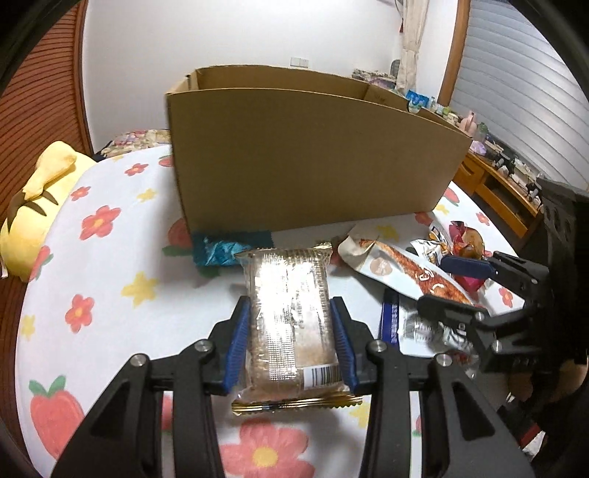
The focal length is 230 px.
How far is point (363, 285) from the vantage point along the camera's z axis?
0.568ft

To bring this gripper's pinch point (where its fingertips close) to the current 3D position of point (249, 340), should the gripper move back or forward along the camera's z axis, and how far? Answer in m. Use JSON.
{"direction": "back", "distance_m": 0.029}

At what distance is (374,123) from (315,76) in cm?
24.0

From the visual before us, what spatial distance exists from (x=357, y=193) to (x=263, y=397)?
6.84 inches

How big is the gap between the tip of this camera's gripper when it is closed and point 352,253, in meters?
0.071

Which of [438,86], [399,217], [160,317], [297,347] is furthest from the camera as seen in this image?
[438,86]

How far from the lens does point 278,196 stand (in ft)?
0.554

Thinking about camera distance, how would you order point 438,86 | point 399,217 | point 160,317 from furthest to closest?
point 438,86 > point 399,217 > point 160,317

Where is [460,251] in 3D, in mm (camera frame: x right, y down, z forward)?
(178, 8, 191)

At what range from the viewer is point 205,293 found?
0.149m

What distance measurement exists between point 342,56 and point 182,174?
2.294 metres

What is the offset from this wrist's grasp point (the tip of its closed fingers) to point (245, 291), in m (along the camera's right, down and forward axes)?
(-0.033, 0.000, 0.025)

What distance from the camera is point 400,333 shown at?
5.54 inches

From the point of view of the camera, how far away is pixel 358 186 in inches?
7.40

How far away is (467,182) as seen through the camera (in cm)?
100.1

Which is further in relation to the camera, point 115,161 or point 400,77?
point 400,77

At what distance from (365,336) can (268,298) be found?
0.053 m

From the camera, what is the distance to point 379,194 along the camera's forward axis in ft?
0.674

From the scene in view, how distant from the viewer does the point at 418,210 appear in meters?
0.257

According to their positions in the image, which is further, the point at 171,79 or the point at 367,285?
the point at 171,79

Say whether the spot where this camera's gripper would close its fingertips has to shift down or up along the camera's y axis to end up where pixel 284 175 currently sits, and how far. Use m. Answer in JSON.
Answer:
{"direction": "up", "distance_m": 0.083}

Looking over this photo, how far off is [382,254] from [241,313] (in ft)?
0.426

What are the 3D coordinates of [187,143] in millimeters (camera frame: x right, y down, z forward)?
(-61, -59, 113)

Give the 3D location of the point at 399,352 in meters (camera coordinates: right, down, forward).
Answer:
(0.040, 0.041, 0.070)

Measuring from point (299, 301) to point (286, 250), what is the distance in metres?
0.033

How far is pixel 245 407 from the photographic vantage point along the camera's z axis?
0.290 ft

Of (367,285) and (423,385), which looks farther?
(367,285)
